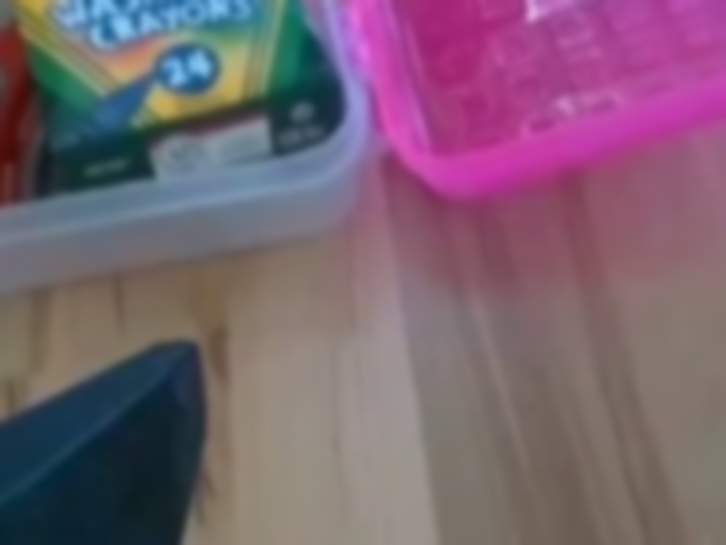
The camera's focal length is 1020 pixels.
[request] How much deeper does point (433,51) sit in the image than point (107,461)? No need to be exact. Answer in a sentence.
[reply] My estimate is 21 centimeters.
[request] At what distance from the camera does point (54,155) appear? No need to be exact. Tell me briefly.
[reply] Maybe 25 centimeters.
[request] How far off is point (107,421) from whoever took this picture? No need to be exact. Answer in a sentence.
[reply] Point (107,421) sits about 9 centimeters away.
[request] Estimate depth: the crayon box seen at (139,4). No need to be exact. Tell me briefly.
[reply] Approximately 27 centimeters.
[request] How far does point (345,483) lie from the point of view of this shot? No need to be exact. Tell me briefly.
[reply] Close to 24 centimeters.
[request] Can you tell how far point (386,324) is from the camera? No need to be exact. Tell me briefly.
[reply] 26 centimeters from the camera.
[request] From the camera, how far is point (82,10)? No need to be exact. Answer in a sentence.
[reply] The camera is 26 centimeters from point (82,10).
